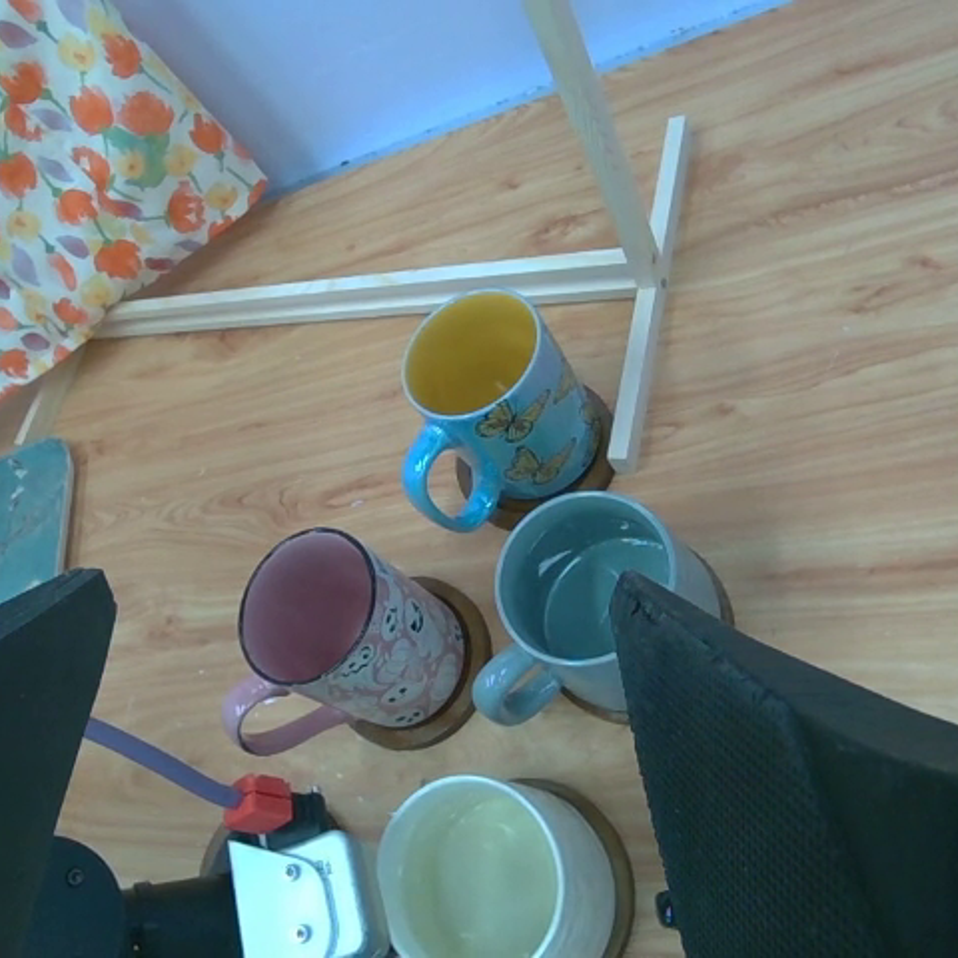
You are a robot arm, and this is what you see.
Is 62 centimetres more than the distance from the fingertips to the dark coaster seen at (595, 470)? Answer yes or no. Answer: Yes
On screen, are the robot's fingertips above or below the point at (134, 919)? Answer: Above
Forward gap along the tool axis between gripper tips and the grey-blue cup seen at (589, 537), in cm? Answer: 20 centimetres
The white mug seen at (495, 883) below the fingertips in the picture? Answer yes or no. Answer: Yes
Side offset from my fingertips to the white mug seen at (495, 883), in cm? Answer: 6 centimetres right
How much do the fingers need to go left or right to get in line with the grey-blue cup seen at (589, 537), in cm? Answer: 12 centimetres right
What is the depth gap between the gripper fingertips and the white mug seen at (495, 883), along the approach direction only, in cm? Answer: 4 centimetres
